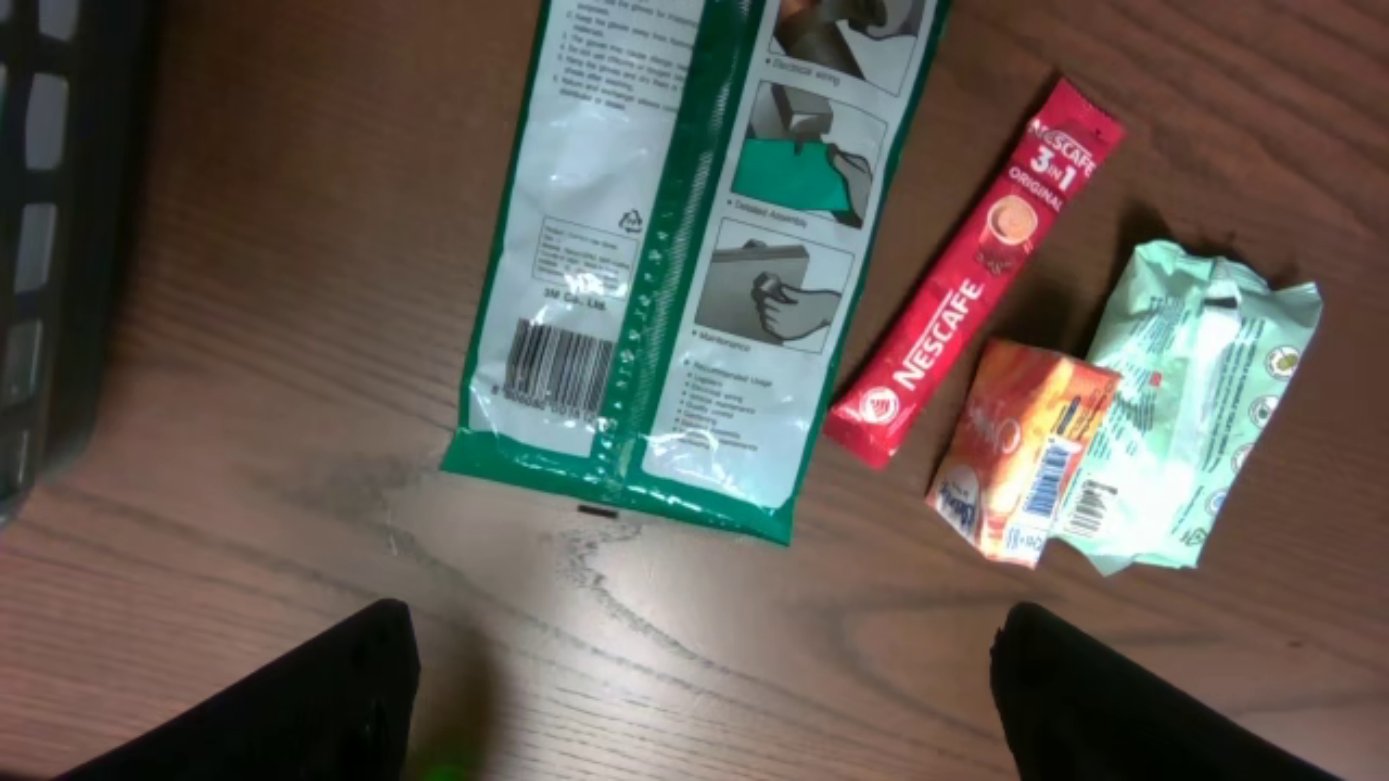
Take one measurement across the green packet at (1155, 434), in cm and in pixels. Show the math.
True span ≈ 12.8 cm
Opposite edges: (1095, 564), (1236, 263)
Apparent span = √((1236 - 1095)² + (564 - 263)²) = 332 px
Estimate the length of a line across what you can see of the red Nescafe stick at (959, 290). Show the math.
True span ≈ 15.4 cm
Opposite edges: (848, 446), (1093, 104)
Apparent span = √((1093 - 848)² + (446 - 104)²) = 421 px
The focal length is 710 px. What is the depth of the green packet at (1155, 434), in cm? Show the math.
Depth = focal length × true span / apparent span = 710 × 12.8 / 332 = 27.4 cm
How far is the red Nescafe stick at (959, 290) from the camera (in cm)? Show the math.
Depth = focal length × true span / apparent span = 710 × 15.4 / 421 = 26.0 cm
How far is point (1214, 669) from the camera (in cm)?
32.2
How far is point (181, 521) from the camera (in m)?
0.28
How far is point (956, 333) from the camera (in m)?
0.27
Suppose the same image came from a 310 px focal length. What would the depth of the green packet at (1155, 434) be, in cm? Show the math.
Depth = focal length × true span / apparent span = 310 × 12.8 / 332 = 12.0 cm
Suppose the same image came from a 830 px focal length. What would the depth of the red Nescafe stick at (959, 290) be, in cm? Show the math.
Depth = focal length × true span / apparent span = 830 × 15.4 / 421 = 30.4 cm
